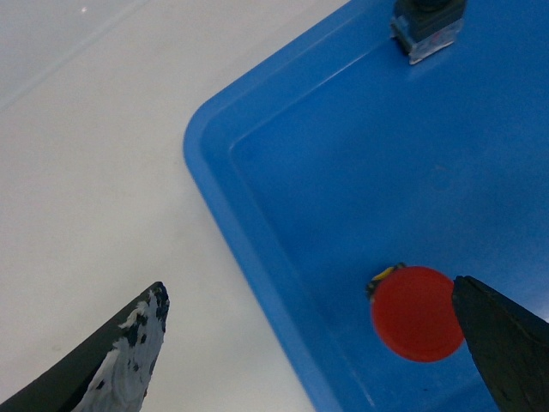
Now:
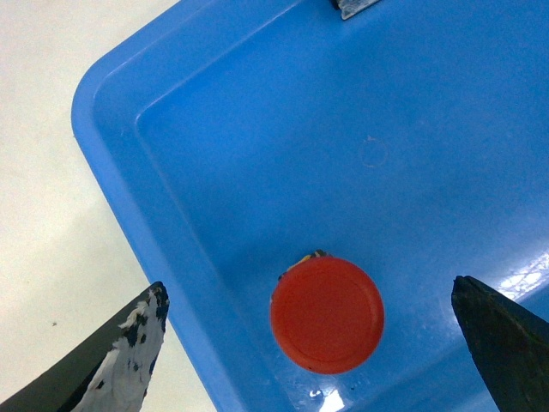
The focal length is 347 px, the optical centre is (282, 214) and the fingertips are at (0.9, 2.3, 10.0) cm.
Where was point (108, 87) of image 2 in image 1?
[212, 124]
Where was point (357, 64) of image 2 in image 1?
[424, 104]
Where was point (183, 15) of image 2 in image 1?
[277, 65]
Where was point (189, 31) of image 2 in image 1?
[281, 76]
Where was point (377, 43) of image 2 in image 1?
[441, 84]
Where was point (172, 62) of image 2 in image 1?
[264, 102]
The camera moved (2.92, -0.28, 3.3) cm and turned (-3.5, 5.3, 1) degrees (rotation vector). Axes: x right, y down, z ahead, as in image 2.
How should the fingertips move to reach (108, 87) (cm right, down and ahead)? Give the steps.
Same point in image 1: (212, 124)
Lens distortion: small
Corrected for the turn = (212, 124) rotated by (3.5, -5.3, -1) degrees = (174, 100)
Disparity in x = 174 - 108 = 66 px
Pixels from centre = 174 - 282 = -108 px
Depth = (focal length · move right - pixels from centre · move ahead) / disparity = (347 · 2.92 - (-108) · 3.3) / 66 = (1013.24 - (-356.4)) / 66 = 1369.64 / 66 = 20.8 cm
Right of the camera ≈ -10.6 cm
Down from the camera ≈ -7.7 cm
From the fingertips = (right, down, depth) - fingertips = (-10.6, -7.7, 20.8) - (0.9, 2.3, 10.0) = (-11.5, -10.0, 10.8) cm
Would the fingertips close on that exact spot? no
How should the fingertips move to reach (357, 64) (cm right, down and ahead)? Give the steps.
Same point in image 1: (424, 104)
Lens distortion: small
Corrected for the turn = (424, 104) rotated by (3.5, -5.3, -1) degrees = (388, 82)
Disparity in x = 388 - 357 = 31 px
Pixels from centre = 388 - 282 = 106 px
Depth = (focal length · move right - pixels from centre · move ahead) / disparity = (347 · 2.92 - 106 · 3.3) / 31 = (1013.24 - 349.8) / 31 = 663.44 / 31 = 21.4 cm
Right of the camera = (x - centre x) · depth / focal length = (357 - 282) · 21.4 / 347 = 4.6 cm
Down from the camera = (y - centre y) · depth / focal length = (64 - 214) · 21.4 / 347 = -9.3 cm
From the fingertips = (right, down, depth) - fingertips = (4.6, -9.3, 21.4) - (0.9, 2.3, 10.0) = (3.7, -11.6, 11.4) cm
Would the fingertips close on that exact spot? no
